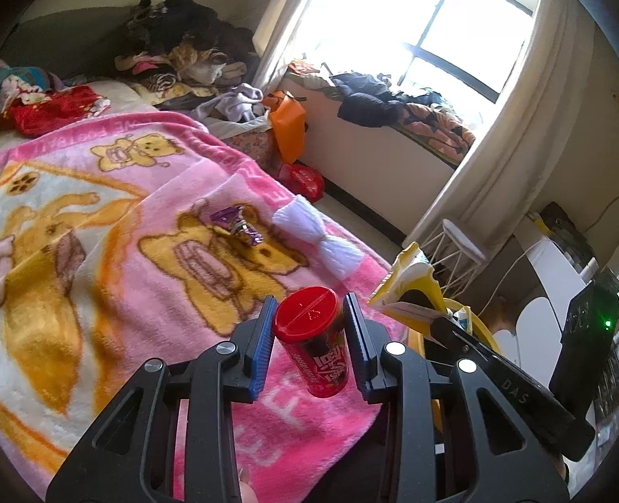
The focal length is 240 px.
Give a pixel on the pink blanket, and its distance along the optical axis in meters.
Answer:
(149,215), 0.271 meters

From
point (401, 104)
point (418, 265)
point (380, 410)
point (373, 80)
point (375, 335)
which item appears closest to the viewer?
point (375, 335)

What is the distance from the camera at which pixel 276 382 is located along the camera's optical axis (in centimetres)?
21.0

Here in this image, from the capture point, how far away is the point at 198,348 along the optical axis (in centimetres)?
20.0

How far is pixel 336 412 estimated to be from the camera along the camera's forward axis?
0.215m

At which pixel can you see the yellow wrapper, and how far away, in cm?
(410,283), 18.2 cm

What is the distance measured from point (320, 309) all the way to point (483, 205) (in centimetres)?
145.4

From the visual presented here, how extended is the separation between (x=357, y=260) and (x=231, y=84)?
170.6 cm

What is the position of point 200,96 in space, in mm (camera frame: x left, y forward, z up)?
(729, 1266, 1031)

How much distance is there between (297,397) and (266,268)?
0.559ft

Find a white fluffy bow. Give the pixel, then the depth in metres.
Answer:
[323,239], 0.371 metres

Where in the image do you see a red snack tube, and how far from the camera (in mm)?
[313, 346], 94 mm

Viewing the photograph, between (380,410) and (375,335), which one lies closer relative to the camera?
(375,335)

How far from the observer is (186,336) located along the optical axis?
202 mm

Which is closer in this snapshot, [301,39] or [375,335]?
[375,335]

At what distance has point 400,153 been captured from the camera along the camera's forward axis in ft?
4.460

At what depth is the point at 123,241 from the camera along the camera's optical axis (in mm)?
226

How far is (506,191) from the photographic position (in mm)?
1007

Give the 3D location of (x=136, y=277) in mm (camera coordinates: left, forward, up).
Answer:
(185, 213, -29)

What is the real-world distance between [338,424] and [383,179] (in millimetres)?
1515

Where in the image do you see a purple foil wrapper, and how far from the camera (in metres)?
(236, 227), 0.326 metres

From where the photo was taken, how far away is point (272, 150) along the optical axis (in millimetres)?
1466
